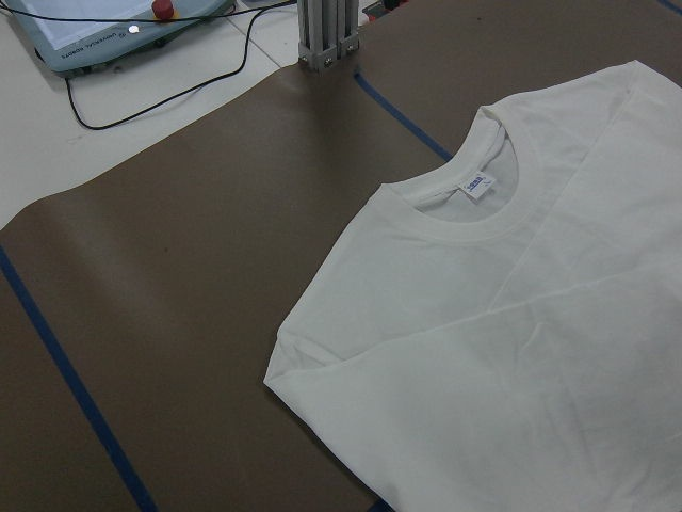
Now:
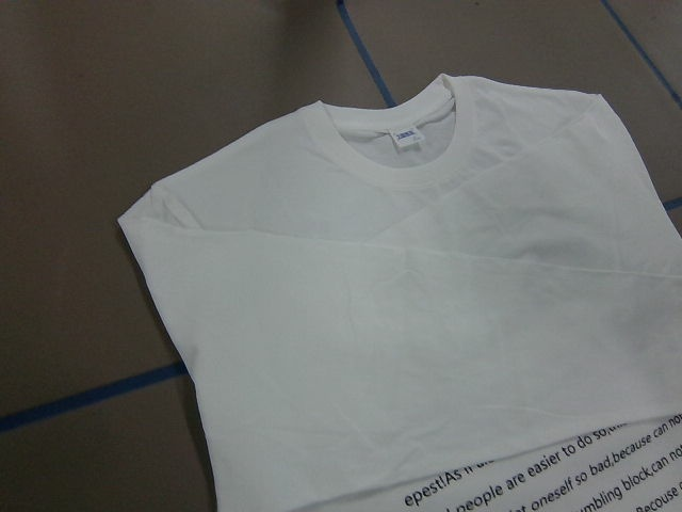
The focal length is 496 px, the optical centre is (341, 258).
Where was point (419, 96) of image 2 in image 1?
[469, 138]
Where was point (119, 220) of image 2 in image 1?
[266, 382]
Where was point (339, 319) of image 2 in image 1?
[501, 398]
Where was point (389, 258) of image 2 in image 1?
[518, 316]
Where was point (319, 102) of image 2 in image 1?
[383, 185]
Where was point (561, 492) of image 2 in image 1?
out of view
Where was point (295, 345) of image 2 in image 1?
[474, 441]
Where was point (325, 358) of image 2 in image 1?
[507, 444]
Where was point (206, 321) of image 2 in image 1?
[383, 451]
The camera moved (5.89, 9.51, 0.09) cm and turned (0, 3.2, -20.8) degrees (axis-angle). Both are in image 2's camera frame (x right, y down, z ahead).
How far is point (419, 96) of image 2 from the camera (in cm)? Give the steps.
In image 1: (469, 138)
Lens distortion: small
Corrected for the turn = (469, 138) rotated by (0, -3.2, 20.8) degrees = (474, 187)
Parallax in y = 187 − 96 = 91 px
Pixels from centre = 187 − 258 = -71 px
Depth = (focal length × move down − pixels from centre × move ahead) / parallax = (496 × 9.51 − (-71) × 0.09) / 91 = (4716.96 − (-6.39)) / 91 = 4723.35 / 91 = 51.9 cm
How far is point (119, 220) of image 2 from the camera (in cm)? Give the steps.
In image 1: (266, 382)
Lens distortion: small
Corrected for the turn = (266, 382) rotated by (0, -3.2, 20.8) degrees = (198, 343)
Parallax in y = 343 − 220 = 123 px
Pixels from centre = 343 − 258 = 85 px
Depth = (focal length × move down − pixels from centre × move ahead) / parallax = (496 × 9.51 − 85 × 0.09) / 123 = (4716.96 − 7.65) / 123 = 4709.31 / 123 = 38.3 cm
